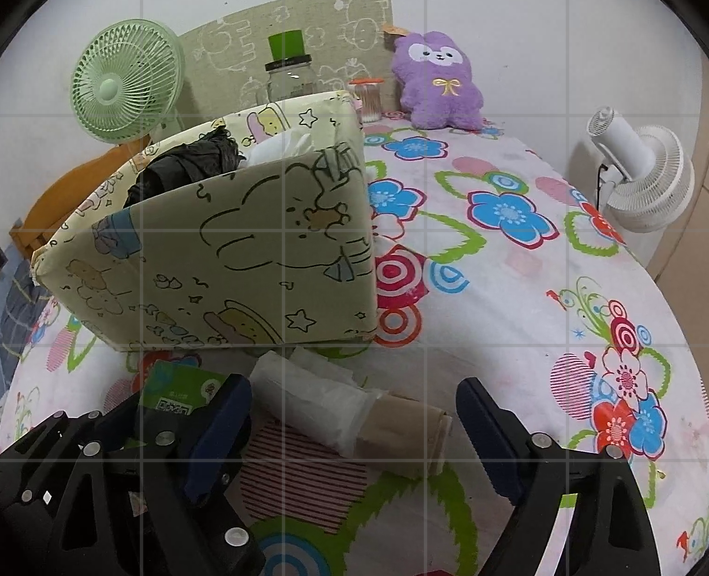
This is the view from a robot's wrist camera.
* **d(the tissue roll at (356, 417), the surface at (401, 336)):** 6 cm
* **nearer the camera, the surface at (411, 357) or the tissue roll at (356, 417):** the tissue roll at (356, 417)
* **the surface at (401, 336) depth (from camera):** 14 cm
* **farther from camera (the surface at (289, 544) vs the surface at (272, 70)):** the surface at (272, 70)
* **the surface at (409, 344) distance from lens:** 14 cm
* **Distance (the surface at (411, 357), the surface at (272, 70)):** 43 cm
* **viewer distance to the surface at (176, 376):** 11 cm
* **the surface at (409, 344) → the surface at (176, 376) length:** 12 cm
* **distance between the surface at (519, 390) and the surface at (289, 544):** 12 cm
